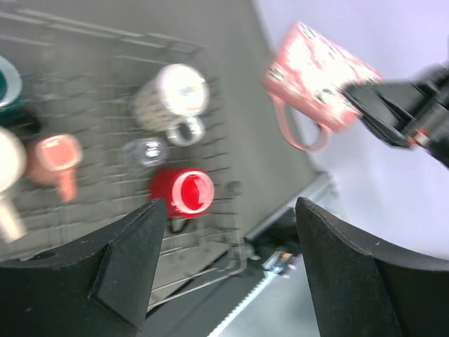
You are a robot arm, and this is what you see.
- In the camera's view, which direction should the gripper travel to get farther from the salmon mug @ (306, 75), right or left?
- Left.
- If I tell the robot to shift its gripper leftward in the camera frame, will that help it reach the salmon mug?
- No.
